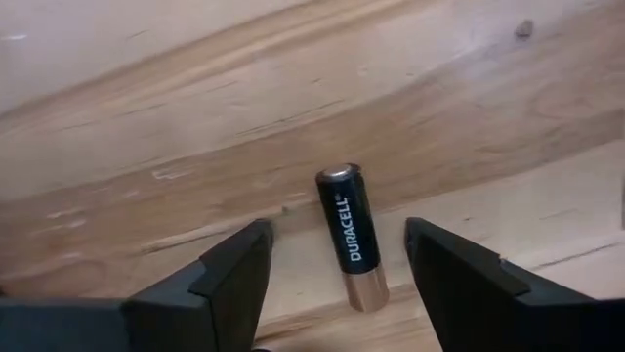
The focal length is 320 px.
The camera's distance to the point at <192, 204> comes out to 4.1 inches.
The depth of the point at <396, 75> is 3.6 inches.
In camera coordinates, the point at <466, 311> has a depth of 2.9 inches.
Looking at the point at <352, 328> and the point at <393, 154>, the camera sits closer to the point at <393, 154>.
As far as I can tell, the point at <241, 240> is 3.3 inches from the camera.
